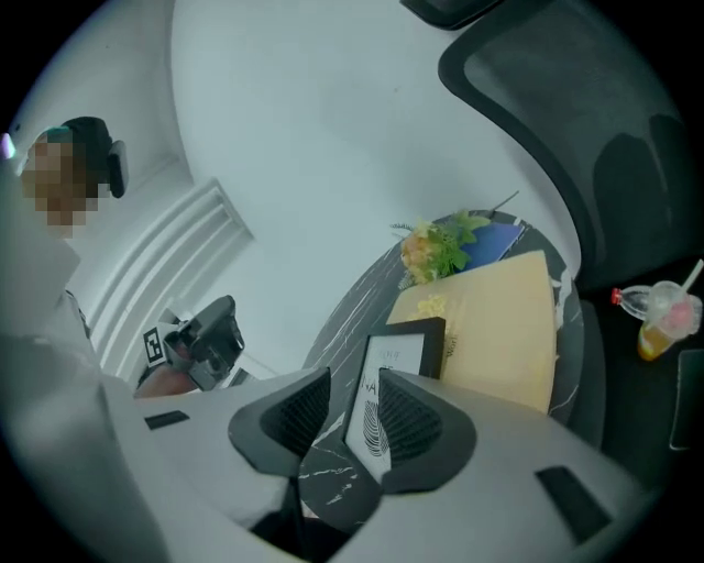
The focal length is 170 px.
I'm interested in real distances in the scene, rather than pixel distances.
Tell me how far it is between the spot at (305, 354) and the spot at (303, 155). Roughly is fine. 1494 millimeters
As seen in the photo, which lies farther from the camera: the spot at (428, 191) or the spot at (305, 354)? the spot at (305, 354)
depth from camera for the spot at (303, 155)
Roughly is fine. 596 millimeters
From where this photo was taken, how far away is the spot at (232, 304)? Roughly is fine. 247 millimeters
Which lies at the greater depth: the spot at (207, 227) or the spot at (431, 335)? the spot at (207, 227)
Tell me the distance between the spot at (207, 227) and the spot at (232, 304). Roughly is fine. 1636 millimeters
